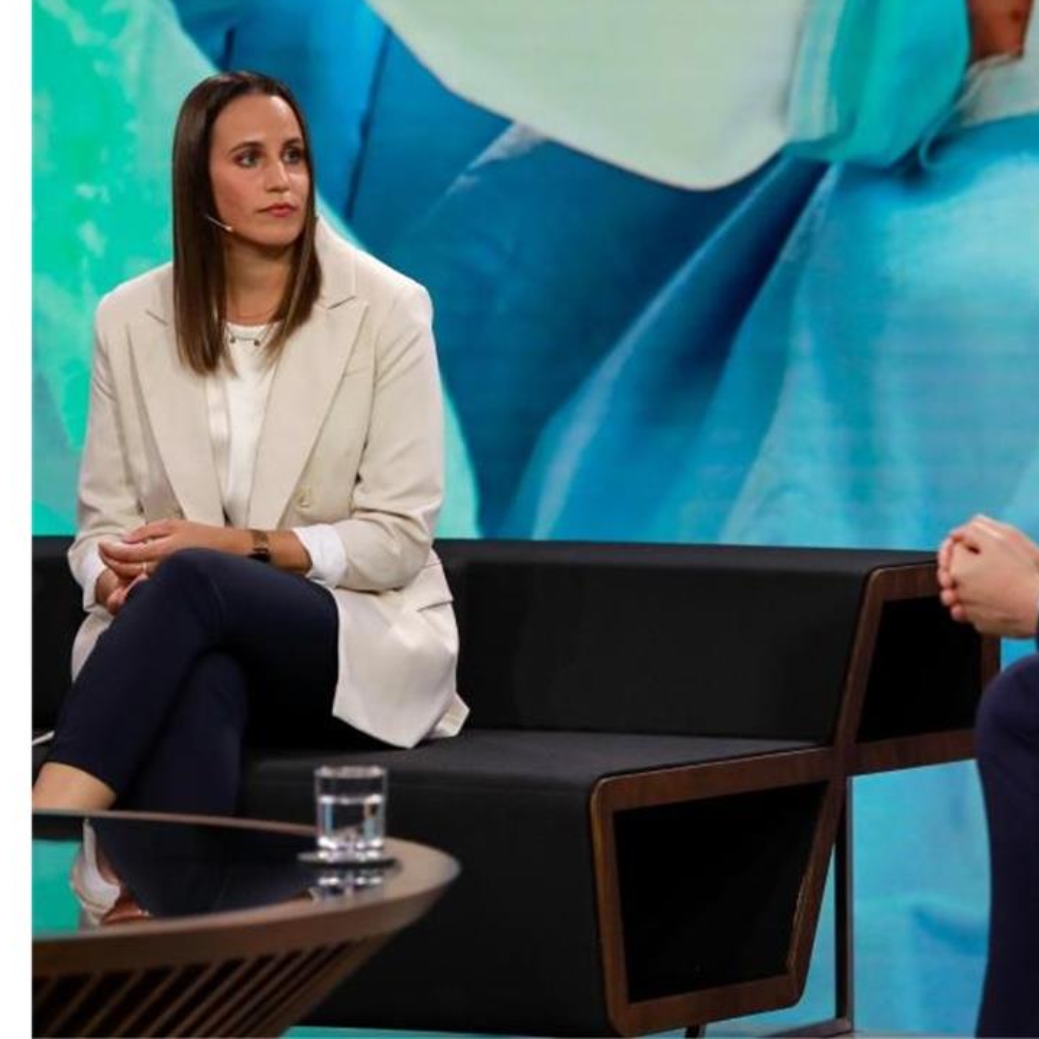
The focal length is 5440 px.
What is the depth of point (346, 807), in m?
5.520
